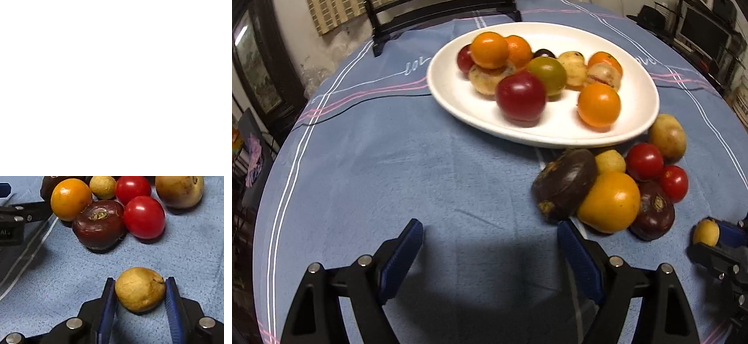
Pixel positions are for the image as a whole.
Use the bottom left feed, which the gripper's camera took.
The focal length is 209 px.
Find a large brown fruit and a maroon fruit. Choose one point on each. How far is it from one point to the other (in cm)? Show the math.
Large brown fruit: at (180, 180), depth ~ 14.2 cm
Maroon fruit: at (98, 225), depth ~ 14.7 cm
Offset in the image plane ~ 6.6 cm
Depth offset = 14.7 - 14.2 = 0.5 cm
Total distance = sqrt(offset in the image plane**2 + depth offset**2) = sqrt(6.6**2 + 0.5**2) = 6.6 cm
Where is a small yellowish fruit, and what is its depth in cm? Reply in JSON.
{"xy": [102, 185], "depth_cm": 18.1}
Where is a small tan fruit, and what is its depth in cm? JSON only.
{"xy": [139, 289], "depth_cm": 10.7}
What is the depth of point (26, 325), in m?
0.123
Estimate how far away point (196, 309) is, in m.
0.090
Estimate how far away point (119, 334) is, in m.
0.114
